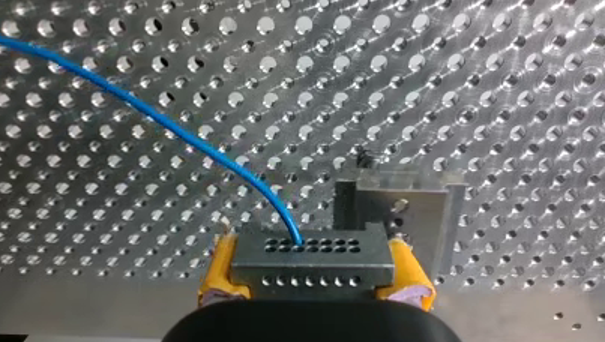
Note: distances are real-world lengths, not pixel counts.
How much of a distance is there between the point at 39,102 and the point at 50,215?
8.0cm

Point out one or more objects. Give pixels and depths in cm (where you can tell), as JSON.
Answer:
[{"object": "blue cable", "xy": [174, 129]}, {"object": "dark grey connector", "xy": [310, 252], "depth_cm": 11.7}, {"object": "metal holder", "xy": [415, 215], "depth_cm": 15.5}]

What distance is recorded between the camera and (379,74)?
24.9 cm

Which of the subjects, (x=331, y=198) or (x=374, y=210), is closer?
(x=374, y=210)

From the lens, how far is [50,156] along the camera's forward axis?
0.948ft

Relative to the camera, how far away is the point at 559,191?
0.273m

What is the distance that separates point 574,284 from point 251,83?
0.253m

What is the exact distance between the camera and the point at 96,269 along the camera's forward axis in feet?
1.075

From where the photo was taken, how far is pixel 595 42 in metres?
0.234

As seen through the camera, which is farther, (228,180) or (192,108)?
(228,180)

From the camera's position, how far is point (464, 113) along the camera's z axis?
0.841 ft

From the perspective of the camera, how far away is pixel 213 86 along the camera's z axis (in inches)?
10.19

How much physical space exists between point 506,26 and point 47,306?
369 millimetres

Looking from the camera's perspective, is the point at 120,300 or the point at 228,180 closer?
the point at 228,180

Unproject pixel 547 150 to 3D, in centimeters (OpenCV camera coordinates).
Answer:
(14.2, -1.2, 26.2)

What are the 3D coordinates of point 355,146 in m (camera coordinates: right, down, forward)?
(0.031, -0.015, 0.269)

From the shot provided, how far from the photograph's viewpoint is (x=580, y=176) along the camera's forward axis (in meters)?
0.268

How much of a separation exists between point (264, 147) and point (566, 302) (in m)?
0.236
